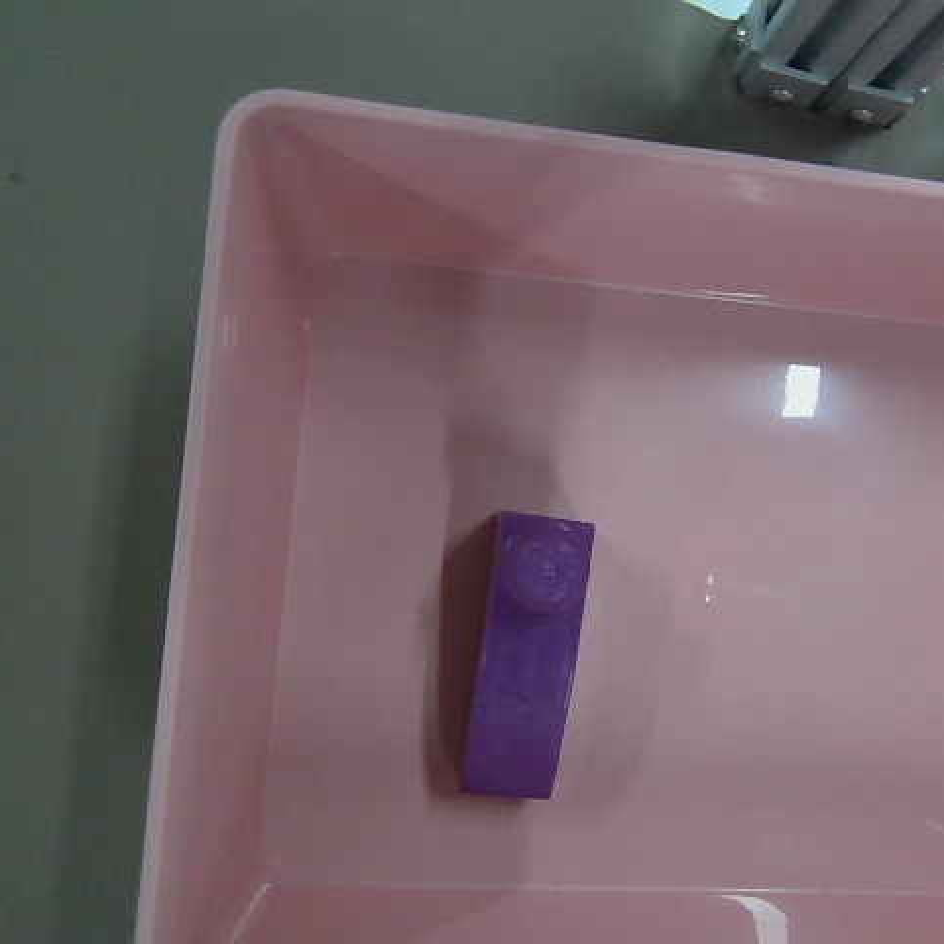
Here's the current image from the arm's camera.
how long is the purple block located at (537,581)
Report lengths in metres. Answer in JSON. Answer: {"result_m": 0.103}
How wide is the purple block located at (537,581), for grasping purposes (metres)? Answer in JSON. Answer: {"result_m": 0.035}
